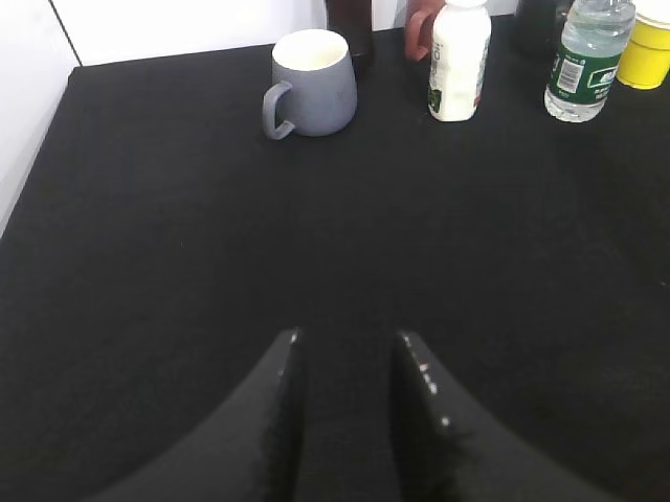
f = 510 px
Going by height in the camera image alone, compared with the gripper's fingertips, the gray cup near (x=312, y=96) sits higher.
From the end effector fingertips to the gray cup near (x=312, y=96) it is 41 cm.
